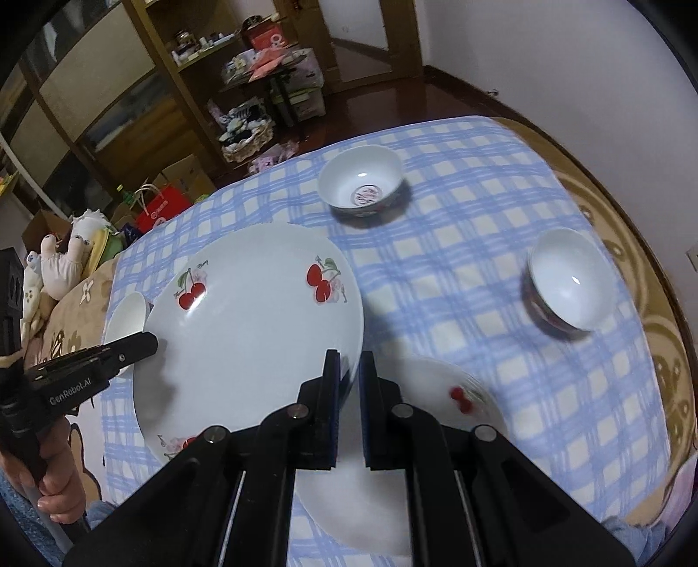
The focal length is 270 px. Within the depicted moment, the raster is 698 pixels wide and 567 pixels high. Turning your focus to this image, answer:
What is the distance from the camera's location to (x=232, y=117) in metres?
1.074

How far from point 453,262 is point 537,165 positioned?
260mm

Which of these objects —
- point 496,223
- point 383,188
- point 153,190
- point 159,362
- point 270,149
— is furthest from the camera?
point 270,149

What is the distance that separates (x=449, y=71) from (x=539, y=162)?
1687 mm

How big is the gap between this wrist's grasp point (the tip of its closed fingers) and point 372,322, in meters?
0.143

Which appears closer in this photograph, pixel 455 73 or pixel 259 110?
pixel 259 110

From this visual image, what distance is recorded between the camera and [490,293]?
25.4cm

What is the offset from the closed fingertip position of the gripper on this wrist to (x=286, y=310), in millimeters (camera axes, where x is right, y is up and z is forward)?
(-42, 22, 47)

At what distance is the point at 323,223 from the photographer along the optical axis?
1.139ft

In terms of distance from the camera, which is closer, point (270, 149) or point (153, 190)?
point (153, 190)

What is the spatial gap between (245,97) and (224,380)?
5.274 feet

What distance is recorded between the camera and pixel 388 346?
0.839 feet

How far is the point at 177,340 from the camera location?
188mm

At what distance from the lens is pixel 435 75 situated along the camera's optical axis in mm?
1471

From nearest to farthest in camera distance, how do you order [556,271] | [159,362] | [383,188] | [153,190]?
[159,362]
[556,271]
[383,188]
[153,190]

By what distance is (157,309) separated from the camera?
0.615ft

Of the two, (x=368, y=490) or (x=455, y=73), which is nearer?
(x=368, y=490)

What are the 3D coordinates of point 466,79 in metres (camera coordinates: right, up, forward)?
(0.764, 1.362, 1.223)

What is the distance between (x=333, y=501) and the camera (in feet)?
0.628

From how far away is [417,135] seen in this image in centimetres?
39.7

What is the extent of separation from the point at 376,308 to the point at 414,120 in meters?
1.427

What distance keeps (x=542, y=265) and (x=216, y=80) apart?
62.49 inches

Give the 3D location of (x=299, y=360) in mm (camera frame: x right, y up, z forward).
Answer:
(-30, -43, 158)

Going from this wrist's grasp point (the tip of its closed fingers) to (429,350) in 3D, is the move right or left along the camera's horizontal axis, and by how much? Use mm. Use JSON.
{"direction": "right", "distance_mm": 75}

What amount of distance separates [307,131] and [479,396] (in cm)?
151.9

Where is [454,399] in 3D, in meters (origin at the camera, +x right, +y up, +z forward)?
(0.092, -0.095, 0.207)

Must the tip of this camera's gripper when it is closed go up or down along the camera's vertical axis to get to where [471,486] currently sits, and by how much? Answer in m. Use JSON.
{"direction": "down", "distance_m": 0.017}
